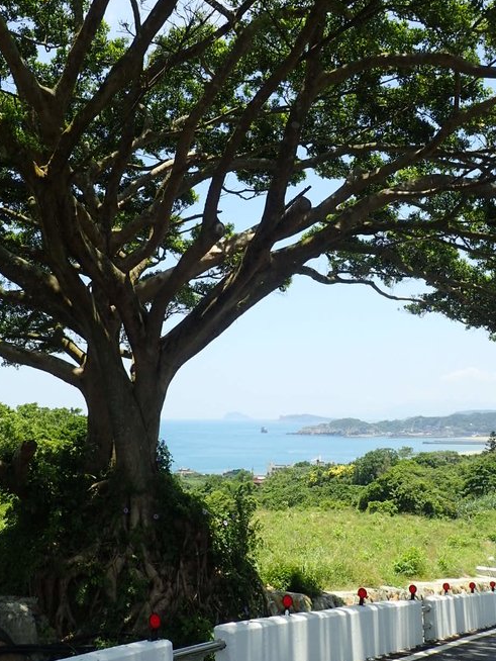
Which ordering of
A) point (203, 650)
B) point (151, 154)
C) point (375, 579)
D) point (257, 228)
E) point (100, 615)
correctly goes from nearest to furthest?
point (203, 650), point (100, 615), point (257, 228), point (151, 154), point (375, 579)

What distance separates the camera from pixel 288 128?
28.7 feet

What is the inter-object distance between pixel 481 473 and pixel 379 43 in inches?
2629

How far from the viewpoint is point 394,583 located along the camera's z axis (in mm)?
15605

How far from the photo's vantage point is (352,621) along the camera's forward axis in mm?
8484

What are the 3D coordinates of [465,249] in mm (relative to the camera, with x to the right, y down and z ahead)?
(3544, -1333, 12442)

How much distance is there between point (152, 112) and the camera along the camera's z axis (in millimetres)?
11543

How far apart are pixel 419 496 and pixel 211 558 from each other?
41997mm

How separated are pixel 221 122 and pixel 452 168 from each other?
3.53 meters

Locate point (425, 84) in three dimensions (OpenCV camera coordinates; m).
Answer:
(2.54, -3.52, 10.82)

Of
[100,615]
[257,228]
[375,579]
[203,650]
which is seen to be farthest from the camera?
[375,579]

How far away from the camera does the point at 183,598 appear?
8695 millimetres

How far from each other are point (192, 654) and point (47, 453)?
4122mm

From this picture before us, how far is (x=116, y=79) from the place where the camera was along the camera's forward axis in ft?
24.6

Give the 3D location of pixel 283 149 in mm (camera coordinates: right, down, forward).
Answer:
(414, -2129, 8868)

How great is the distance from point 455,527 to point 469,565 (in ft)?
48.9

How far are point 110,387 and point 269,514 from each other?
77.5 ft

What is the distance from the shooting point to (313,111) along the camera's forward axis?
37.9ft

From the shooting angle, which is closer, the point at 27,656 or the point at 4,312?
the point at 27,656

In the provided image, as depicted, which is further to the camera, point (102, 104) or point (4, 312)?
point (4, 312)

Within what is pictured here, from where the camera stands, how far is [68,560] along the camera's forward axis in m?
8.35

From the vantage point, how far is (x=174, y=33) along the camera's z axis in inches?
448

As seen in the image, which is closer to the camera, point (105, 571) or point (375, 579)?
point (105, 571)
